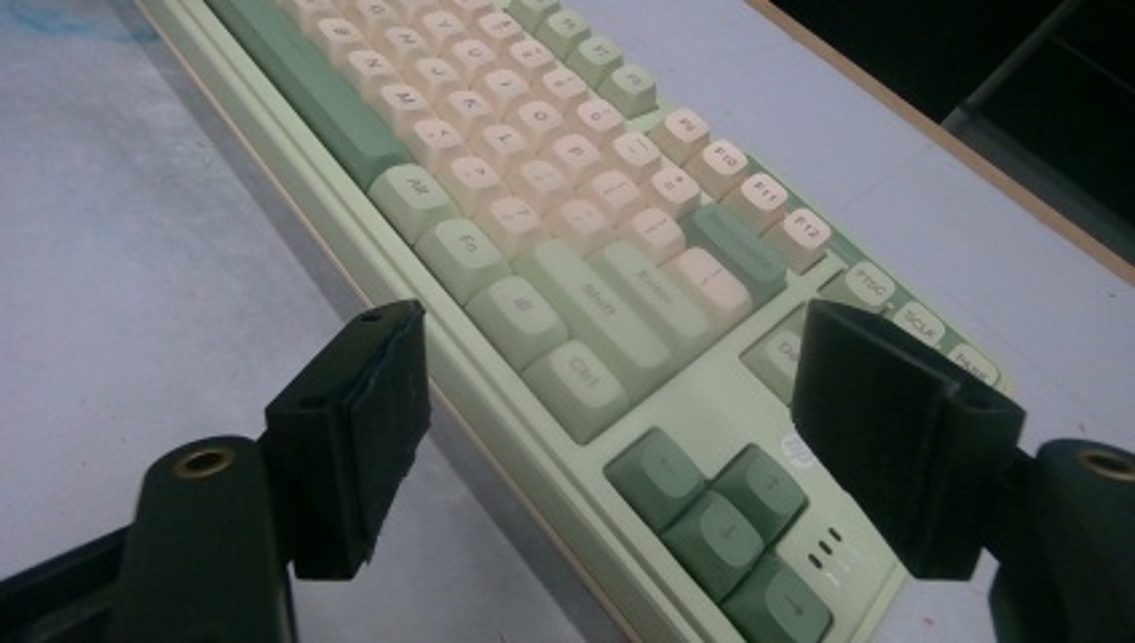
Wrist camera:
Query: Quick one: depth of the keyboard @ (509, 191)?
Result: Approximately 17.4 centimeters.
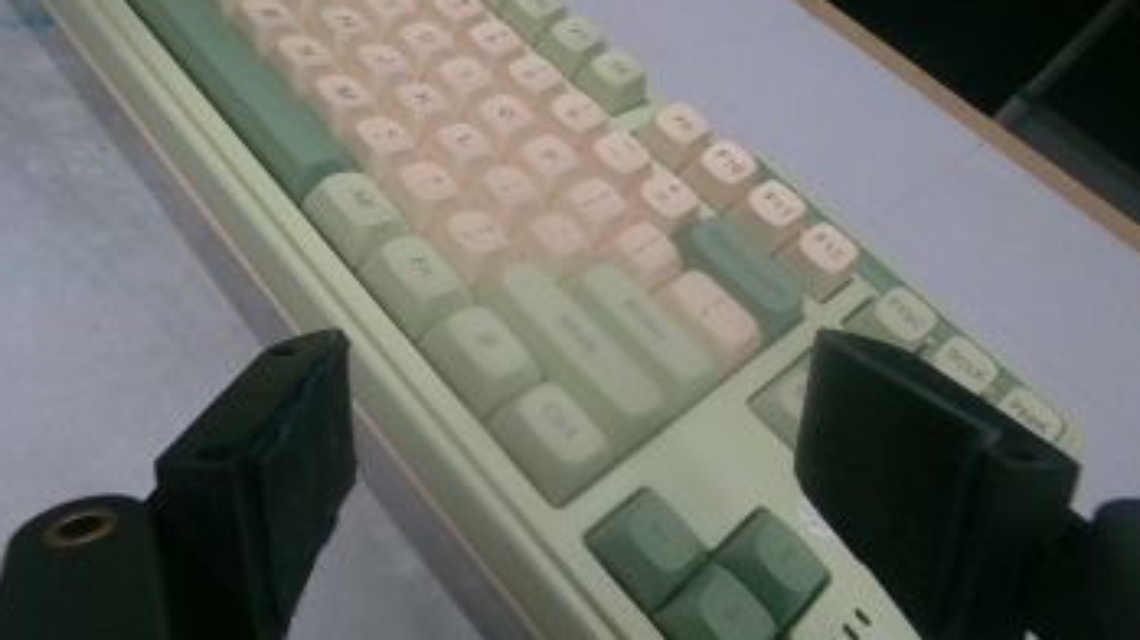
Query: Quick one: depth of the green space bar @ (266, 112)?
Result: Approximately 17.6 centimeters.
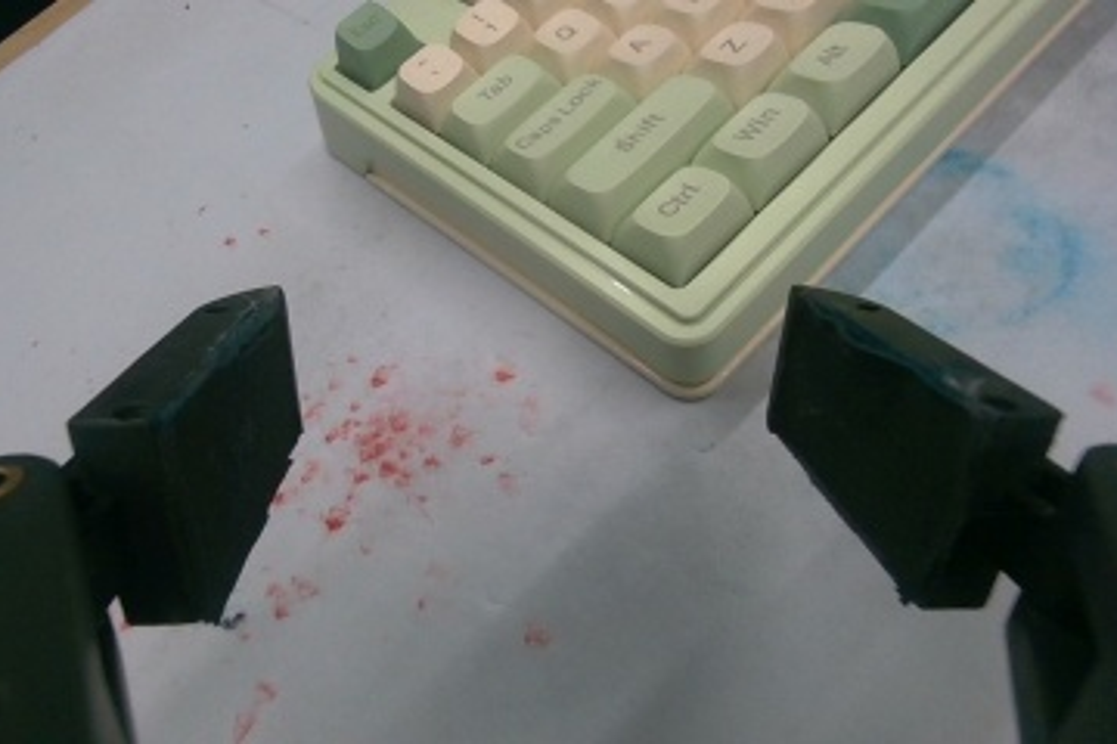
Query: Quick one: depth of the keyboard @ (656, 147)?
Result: Approximately 13.7 centimeters.
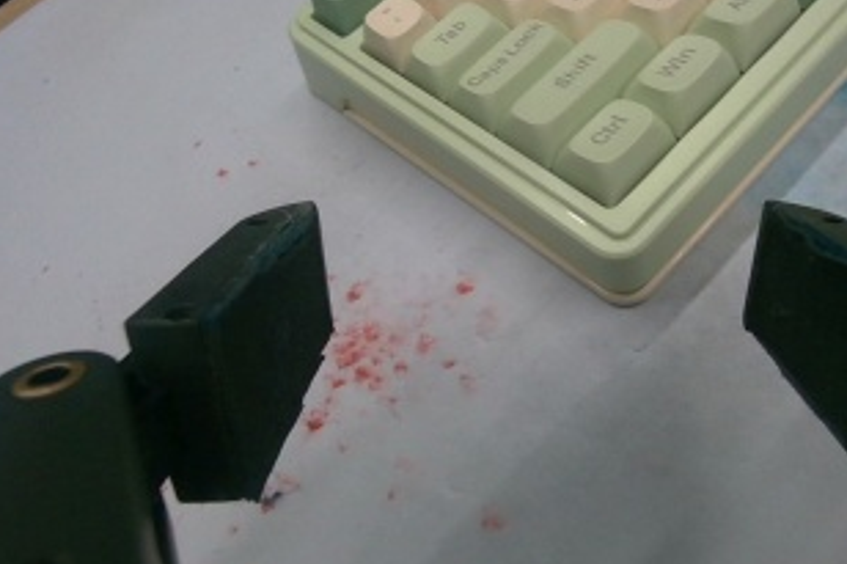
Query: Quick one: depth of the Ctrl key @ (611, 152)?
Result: Approximately 12.7 centimeters.
